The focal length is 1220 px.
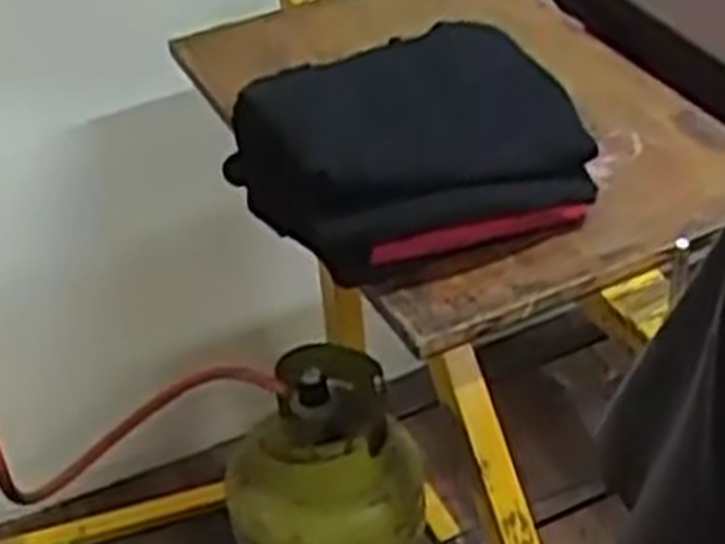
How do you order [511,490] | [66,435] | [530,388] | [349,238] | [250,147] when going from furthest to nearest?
[530,388]
[66,435]
[511,490]
[250,147]
[349,238]

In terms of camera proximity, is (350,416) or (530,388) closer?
(350,416)

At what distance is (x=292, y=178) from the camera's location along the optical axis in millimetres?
1013

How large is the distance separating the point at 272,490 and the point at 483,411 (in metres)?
0.284

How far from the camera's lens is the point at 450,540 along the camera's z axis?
5.420ft

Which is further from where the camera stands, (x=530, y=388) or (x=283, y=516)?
(x=530, y=388)

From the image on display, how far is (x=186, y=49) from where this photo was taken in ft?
4.517

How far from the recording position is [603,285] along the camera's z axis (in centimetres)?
103.6

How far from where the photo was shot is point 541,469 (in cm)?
206.1

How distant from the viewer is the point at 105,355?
1.740 m

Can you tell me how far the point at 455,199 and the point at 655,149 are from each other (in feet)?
0.835

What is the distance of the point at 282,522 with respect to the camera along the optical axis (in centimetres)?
149.7

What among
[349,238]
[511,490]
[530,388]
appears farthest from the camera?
[530,388]

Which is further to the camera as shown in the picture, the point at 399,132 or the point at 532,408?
the point at 532,408

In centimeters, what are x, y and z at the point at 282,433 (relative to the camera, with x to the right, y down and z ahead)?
(-10.2, 20.5, 155.3)

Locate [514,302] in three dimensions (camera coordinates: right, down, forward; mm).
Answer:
(126, 25, 1008)

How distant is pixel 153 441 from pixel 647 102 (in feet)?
3.412

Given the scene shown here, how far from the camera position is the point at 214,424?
198.2 centimetres

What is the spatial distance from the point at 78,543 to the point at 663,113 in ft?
3.572

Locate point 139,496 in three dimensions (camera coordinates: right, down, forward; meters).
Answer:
(-0.340, 0.343, 1.882)

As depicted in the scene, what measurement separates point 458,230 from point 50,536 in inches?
40.65

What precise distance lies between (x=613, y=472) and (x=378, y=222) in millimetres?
592

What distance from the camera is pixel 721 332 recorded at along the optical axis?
0.327 meters
